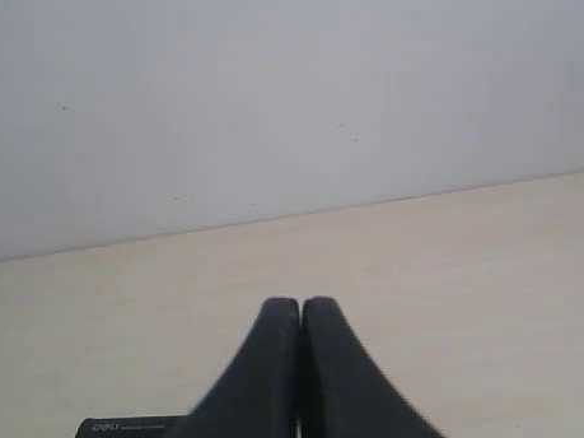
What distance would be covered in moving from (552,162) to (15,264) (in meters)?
0.606

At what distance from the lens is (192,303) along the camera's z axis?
58.1 cm

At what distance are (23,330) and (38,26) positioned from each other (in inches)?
11.27

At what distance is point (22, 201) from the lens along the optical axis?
687mm

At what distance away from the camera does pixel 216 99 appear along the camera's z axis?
0.643 m

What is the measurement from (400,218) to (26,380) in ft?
1.258

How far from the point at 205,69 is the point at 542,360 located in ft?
1.326

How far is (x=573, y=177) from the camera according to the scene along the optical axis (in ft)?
2.311

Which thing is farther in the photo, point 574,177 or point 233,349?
point 574,177

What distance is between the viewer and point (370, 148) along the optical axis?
67.8 centimetres

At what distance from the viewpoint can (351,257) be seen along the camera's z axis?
0.612 meters

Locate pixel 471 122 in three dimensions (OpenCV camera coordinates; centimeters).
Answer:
(19.3, -10.4, 67.0)

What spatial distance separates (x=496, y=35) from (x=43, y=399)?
527mm

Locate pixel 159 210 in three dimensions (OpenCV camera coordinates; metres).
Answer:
(-0.147, -0.010, 0.701)

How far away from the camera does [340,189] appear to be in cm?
70.0

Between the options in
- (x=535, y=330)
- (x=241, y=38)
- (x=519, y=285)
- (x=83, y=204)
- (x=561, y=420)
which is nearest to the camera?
(x=561, y=420)

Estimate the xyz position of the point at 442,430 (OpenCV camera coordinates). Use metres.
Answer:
(0.094, 0.132, 0.405)

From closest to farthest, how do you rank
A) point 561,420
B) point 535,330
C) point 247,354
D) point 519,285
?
point 247,354 < point 561,420 < point 535,330 < point 519,285

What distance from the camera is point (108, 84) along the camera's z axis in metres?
0.630

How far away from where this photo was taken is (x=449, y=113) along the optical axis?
66.4 cm

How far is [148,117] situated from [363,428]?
1.996 feet

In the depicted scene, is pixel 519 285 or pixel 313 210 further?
pixel 313 210

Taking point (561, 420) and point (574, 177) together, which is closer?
point (561, 420)
